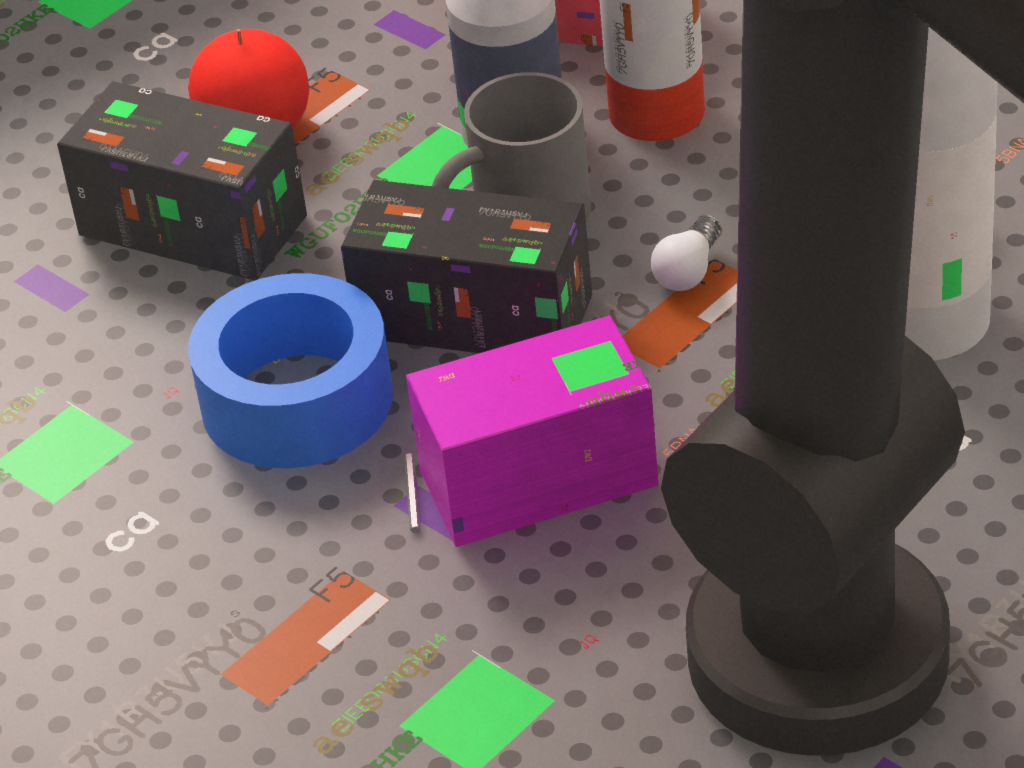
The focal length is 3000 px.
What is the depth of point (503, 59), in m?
1.79
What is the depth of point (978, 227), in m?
1.63
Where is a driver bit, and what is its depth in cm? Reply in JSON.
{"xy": [412, 493], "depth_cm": 163.5}
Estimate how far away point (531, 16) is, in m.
1.78
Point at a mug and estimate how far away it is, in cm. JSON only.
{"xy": [524, 140], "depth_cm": 181.6}
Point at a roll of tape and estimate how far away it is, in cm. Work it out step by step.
Location: (302, 407)
Edges: (196, 391), (387, 350)
Size in pixels = √((387 − 196)² + (391 − 350)²) = 195 px
Physical size ≈ 10.8 cm
Depth = focal length × physical size ÷ size in pixels = 3000 × 10.8 ÷ 195 = 166.2 cm
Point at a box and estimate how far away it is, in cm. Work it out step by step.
Location: (534, 430)
Edges: (419, 464), (651, 396)
Size in pixels = √((651 − 419)² + (464 − 396)²) = 242 px
Physical size ≈ 13.6 cm
Depth = focal length × physical size ÷ size in pixels = 3000 × 13.6 ÷ 242 = 168.6 cm
